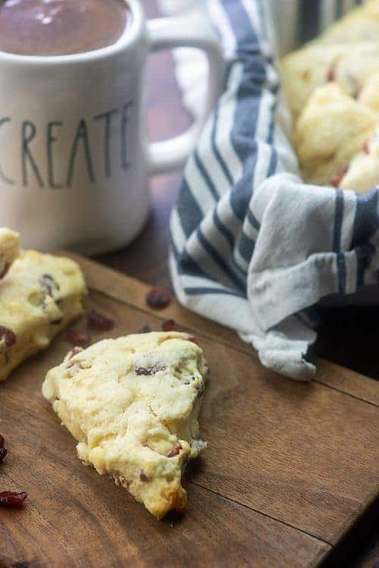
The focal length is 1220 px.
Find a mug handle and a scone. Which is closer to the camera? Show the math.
Mug handle: pixel (212, 50), depth ≈ 66.8 cm
Scone: pixel (135, 411), depth ≈ 53.9 cm
Compare the depths: 53.9 < 66.8
Closer to the camera: scone
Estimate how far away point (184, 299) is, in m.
0.617
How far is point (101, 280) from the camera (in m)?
0.637
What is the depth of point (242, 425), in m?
0.564
